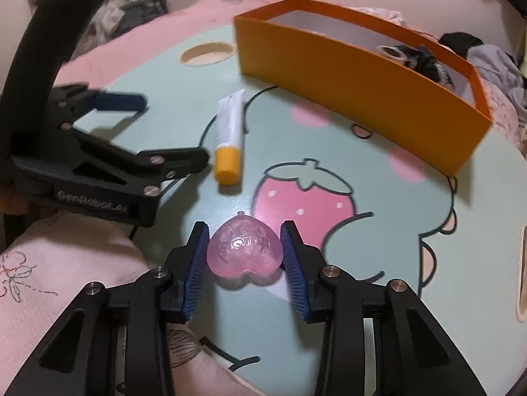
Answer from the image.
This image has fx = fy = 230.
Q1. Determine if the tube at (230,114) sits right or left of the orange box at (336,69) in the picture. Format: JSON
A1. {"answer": "left"}

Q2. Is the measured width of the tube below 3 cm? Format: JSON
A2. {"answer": true}

